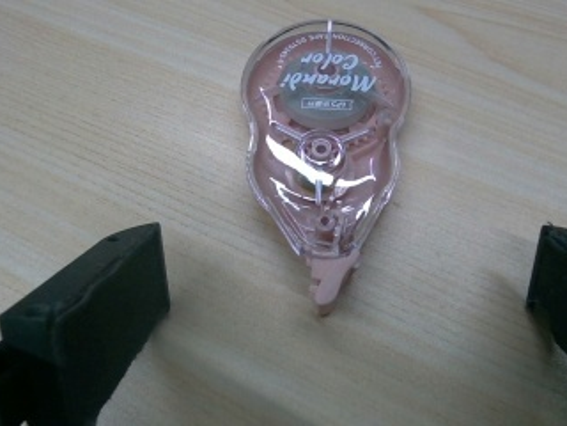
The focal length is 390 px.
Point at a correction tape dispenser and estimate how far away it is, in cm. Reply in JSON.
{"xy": [325, 86], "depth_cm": 11.3}
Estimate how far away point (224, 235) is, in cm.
10.9
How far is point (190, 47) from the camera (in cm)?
14.3
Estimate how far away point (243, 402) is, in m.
0.090
